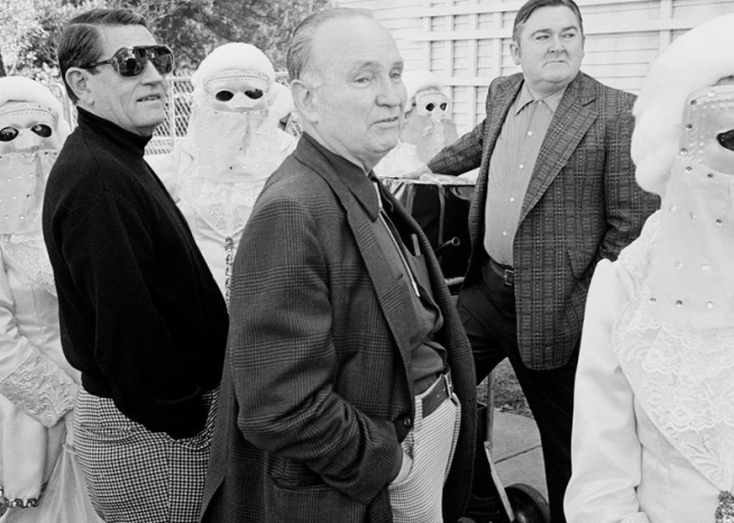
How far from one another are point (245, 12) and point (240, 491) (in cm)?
3455

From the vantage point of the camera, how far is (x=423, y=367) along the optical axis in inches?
92.4

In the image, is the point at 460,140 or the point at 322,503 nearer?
the point at 322,503

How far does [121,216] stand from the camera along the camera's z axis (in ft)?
8.25

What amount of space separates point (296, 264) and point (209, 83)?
3194 mm

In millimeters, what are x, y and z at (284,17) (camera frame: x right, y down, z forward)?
(-3434, -10163, 36704)

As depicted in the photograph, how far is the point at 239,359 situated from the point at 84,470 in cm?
103

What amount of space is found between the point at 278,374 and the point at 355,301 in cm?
27

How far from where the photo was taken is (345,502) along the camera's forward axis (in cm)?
216

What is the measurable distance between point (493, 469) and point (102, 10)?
2.36 m

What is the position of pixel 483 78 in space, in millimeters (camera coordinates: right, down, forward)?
(1425, -2251, 10854)

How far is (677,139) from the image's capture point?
72.5 inches

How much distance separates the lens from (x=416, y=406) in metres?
2.31

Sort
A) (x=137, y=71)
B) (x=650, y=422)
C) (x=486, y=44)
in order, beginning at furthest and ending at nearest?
(x=486, y=44) → (x=137, y=71) → (x=650, y=422)

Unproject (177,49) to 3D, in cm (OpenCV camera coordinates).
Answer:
(-689, -771, 3210)

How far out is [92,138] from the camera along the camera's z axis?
2666 millimetres

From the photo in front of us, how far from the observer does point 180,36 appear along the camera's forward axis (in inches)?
1273

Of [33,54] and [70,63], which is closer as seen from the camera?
[70,63]

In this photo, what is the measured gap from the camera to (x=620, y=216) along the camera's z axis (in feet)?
11.3

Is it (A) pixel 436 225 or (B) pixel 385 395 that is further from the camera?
(A) pixel 436 225

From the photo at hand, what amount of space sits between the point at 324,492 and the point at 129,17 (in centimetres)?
172

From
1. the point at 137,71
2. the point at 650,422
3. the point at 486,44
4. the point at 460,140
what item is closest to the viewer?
the point at 650,422

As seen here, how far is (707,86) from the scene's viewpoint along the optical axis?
1817 millimetres
